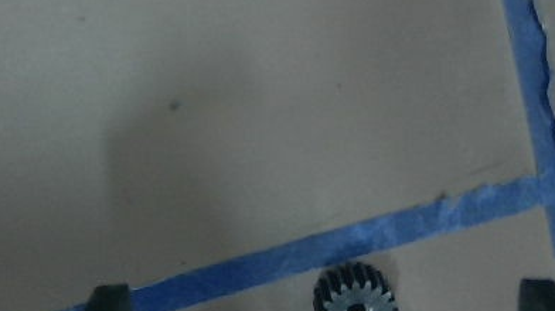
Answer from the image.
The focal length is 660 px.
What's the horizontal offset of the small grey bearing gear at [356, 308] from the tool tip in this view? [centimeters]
Approximately 1.1 cm right.
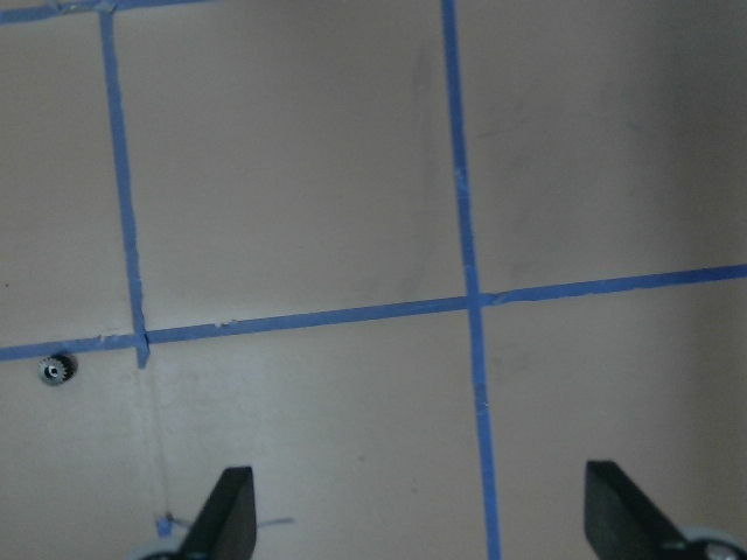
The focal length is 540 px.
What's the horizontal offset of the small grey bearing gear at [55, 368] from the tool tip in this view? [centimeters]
Approximately 24.5 cm left.
